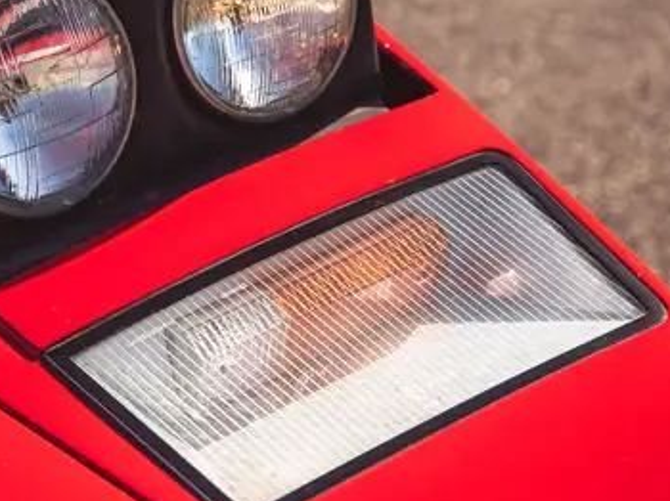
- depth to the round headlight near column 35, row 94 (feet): 5
